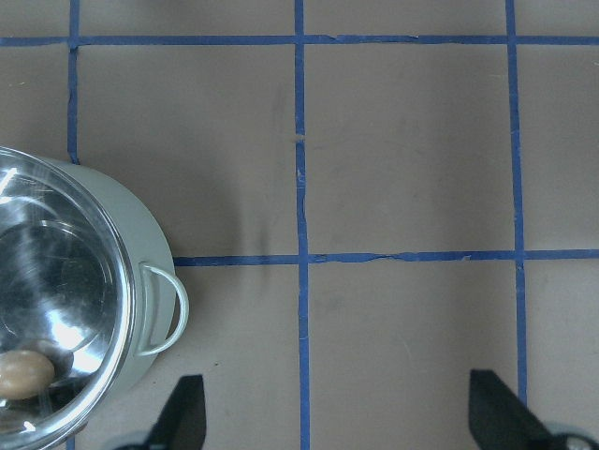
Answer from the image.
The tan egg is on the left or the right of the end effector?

left

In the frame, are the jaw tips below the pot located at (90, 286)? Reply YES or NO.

YES

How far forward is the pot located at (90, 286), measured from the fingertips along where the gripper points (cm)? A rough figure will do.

25 centimetres

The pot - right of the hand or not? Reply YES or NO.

NO

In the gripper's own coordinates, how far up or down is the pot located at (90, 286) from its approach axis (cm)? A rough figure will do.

3 centimetres down

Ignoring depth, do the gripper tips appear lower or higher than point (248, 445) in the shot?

higher

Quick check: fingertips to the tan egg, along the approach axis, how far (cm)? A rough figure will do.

21 centimetres

